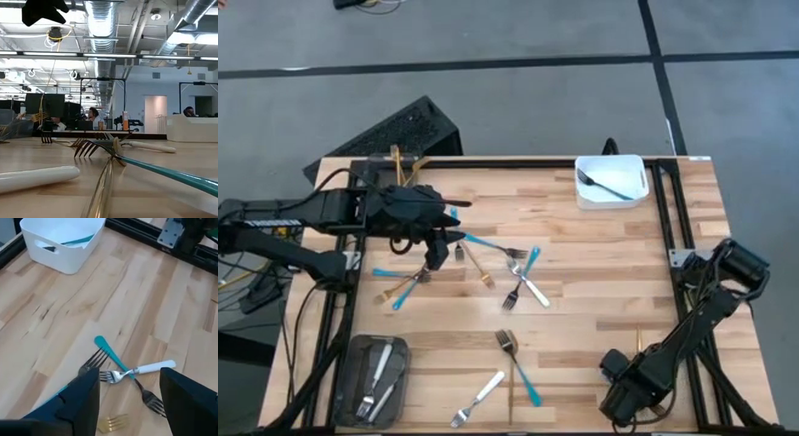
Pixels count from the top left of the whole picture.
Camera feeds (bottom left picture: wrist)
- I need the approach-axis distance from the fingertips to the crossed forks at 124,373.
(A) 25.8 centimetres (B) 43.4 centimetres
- (A)
